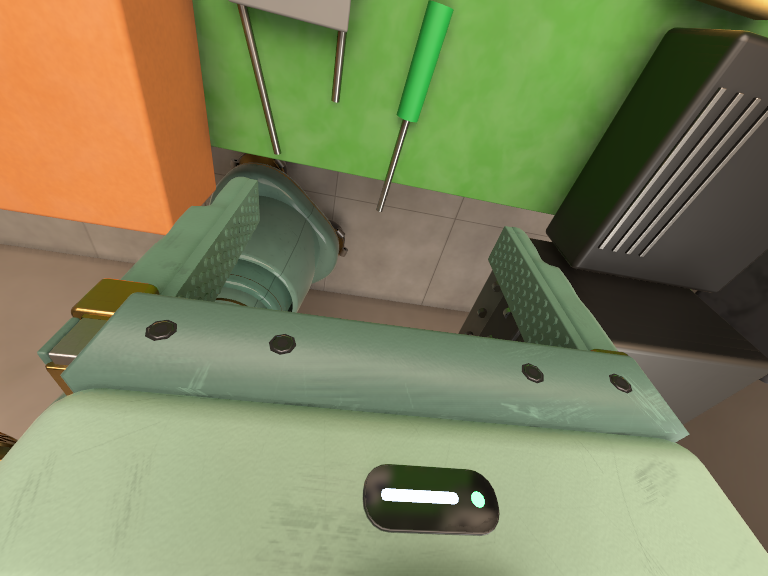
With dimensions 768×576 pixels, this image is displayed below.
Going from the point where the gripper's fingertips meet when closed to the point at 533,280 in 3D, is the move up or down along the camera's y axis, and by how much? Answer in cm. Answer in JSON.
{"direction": "down", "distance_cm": 2.7}

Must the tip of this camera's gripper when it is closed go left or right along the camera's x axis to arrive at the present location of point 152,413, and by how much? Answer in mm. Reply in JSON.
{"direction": "left", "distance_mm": 32}

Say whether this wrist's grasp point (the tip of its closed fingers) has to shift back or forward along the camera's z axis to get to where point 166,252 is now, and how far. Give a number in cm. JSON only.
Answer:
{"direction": "back", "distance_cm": 6.0}

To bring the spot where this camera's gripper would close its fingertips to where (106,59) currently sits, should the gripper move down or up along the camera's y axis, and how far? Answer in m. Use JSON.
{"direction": "up", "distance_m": 0.149}

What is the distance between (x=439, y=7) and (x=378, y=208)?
233 millimetres

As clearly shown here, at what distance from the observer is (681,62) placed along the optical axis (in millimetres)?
325

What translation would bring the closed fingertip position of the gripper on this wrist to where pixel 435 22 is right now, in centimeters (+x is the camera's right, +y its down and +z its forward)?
(5.3, -24.3, 18.2)

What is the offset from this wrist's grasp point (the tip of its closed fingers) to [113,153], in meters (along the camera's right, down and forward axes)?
(-0.250, -0.094, 0.150)

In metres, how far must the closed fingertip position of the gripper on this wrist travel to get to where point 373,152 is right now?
0.317

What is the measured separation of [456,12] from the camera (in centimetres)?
33.8

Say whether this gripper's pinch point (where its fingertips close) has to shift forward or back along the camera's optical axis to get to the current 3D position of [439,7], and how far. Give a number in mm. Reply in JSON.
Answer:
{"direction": "forward", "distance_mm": 175}

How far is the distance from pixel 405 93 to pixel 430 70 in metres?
0.035

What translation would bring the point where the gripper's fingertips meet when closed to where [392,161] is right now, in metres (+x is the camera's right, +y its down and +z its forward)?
(0.012, -0.139, 0.282)

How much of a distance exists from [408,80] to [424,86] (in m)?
0.020

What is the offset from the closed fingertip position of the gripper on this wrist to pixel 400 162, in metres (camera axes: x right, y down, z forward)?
(0.022, -0.140, 0.288)

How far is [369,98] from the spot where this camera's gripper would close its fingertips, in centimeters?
31.0

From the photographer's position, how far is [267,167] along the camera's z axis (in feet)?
3.298

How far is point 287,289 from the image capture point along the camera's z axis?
90.2 centimetres

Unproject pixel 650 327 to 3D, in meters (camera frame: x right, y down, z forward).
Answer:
(0.322, 0.048, 0.390)

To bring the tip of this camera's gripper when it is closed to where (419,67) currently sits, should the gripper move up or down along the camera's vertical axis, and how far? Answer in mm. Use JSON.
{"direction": "up", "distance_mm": 214}
